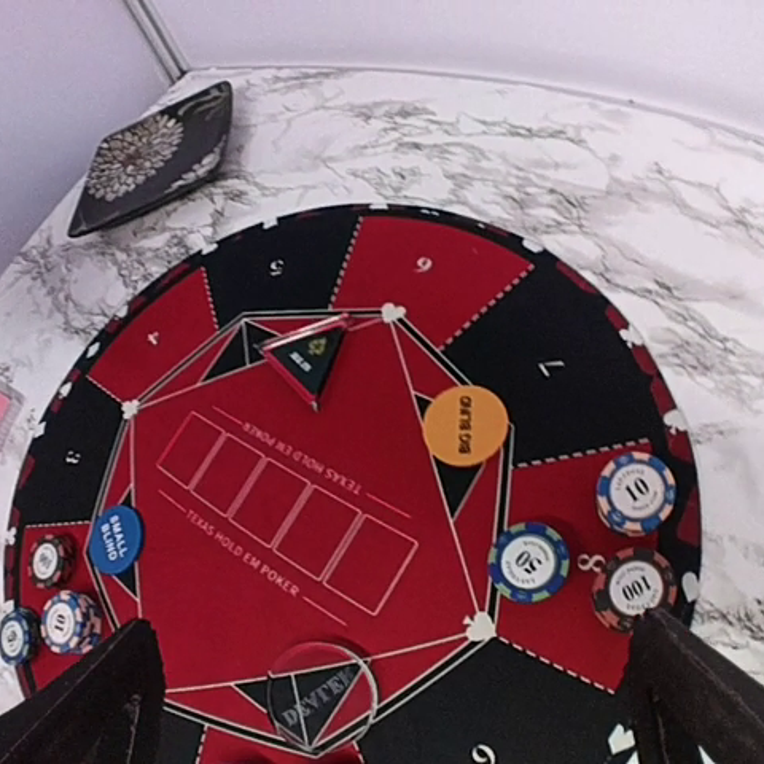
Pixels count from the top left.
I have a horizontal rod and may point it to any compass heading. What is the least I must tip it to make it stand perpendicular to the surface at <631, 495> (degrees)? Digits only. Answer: 88
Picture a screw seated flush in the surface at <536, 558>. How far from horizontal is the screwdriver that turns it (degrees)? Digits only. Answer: 90
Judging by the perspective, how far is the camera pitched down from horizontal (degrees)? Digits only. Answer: 57
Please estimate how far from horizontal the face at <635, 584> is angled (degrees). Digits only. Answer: 1
